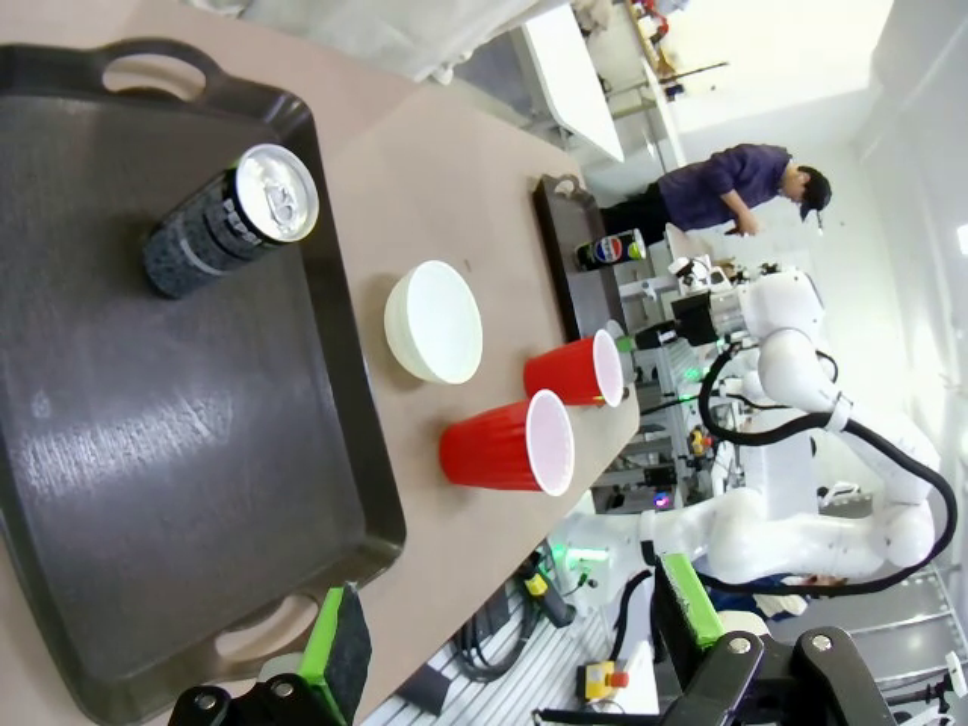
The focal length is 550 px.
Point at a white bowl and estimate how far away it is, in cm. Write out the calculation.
Pixel: (431, 316)
Endpoints: (433, 260), (433, 381)
Size in the image = 381 - 260 = 121 px
True size ~ 10.8 cm
Distance from the camera = focal length * true size / size in the image = 550 * 10.8 / 121 = 49.1 cm
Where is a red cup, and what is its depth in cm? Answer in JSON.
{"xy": [516, 446], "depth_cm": 45.7}
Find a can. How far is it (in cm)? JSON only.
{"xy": [257, 207], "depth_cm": 23.1}
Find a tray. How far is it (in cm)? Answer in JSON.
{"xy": [197, 475], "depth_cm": 29.9}
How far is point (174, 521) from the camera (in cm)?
27.9
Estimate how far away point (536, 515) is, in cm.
67.1
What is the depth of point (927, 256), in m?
2.926
